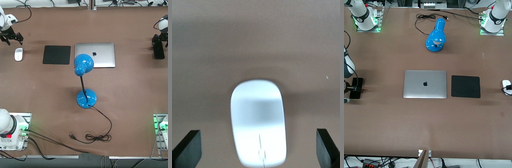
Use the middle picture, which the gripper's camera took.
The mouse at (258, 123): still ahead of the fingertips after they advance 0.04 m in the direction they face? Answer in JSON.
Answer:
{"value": true}
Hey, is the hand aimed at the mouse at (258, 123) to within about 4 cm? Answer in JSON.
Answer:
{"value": true}
